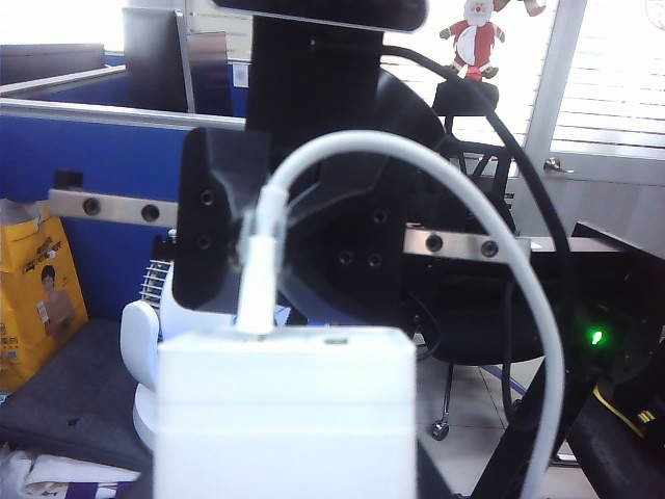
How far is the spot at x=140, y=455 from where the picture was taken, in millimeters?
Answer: approx. 625 millimeters
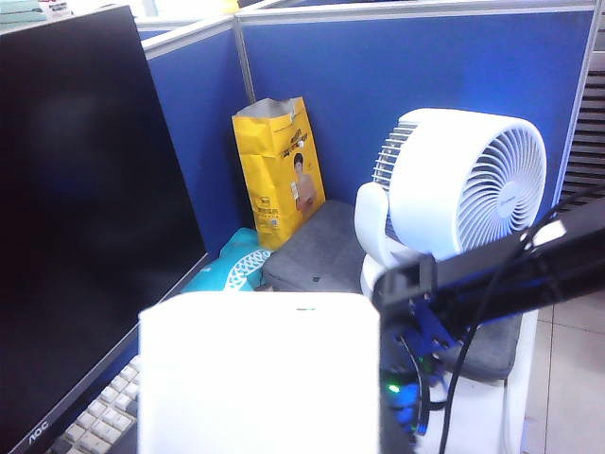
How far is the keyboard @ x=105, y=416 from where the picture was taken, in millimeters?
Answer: approx. 599 millimeters
